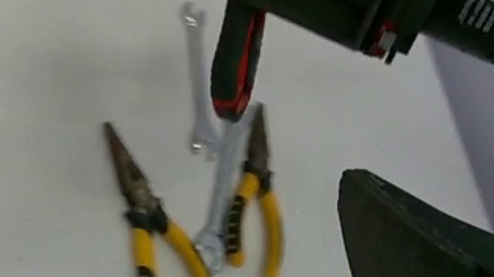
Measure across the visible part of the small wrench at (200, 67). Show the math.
Physical size ≈ 13.8 cm
Edges: (196, 7), (207, 157)
Size in pixels = √((207 - 196)² + (157 - 7)²) = 150 px
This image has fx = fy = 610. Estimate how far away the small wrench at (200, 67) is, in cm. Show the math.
Distance = focal length × physical size / size in pixels = 610 × 13.8 / 150 = 56.1 cm
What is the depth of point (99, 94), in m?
0.464
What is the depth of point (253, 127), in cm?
55.4
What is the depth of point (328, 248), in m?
0.581
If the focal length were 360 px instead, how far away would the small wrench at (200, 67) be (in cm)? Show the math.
Distance = focal length × physical size / size in pixels = 360 × 13.8 / 150 = 33.1 cm
